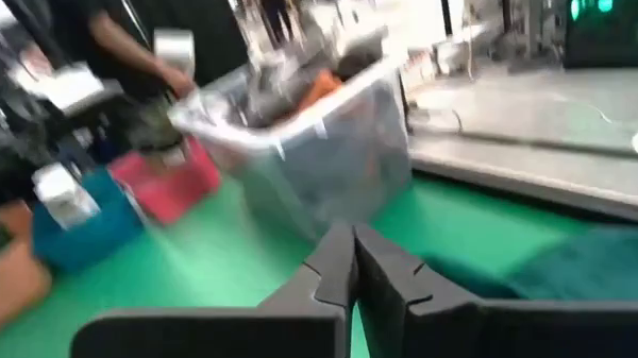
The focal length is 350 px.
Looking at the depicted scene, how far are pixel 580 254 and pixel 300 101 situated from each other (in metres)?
0.264

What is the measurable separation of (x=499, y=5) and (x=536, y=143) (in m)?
1.635

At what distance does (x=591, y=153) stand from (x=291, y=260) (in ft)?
5.962

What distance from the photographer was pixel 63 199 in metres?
0.476

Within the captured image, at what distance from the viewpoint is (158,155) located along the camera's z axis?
1.681 ft

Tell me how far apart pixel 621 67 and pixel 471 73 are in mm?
974

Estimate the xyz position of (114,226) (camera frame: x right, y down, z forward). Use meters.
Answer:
(-0.295, 0.069, 0.495)

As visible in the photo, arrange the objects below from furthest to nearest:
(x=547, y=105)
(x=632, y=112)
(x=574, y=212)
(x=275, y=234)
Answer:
(x=547, y=105), (x=632, y=112), (x=275, y=234), (x=574, y=212)

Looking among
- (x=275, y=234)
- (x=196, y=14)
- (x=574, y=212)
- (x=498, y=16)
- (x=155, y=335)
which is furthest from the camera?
(x=498, y=16)

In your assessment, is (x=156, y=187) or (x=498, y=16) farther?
(x=498, y=16)

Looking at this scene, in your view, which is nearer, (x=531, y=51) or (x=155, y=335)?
(x=155, y=335)

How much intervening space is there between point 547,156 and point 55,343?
6.427ft

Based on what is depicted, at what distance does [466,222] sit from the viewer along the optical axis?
33.1cm

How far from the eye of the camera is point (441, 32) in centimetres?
329.0

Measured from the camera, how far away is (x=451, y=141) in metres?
2.104

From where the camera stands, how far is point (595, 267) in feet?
0.709

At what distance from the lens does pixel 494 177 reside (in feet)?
1.125

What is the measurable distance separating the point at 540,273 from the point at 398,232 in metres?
0.141

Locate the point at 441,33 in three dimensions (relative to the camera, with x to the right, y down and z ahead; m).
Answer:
(1.184, -1.405, 3.296)

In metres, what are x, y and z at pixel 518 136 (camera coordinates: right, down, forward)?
(1.111, -0.238, 1.908)

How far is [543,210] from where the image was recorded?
310mm

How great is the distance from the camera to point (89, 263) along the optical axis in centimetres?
48.8
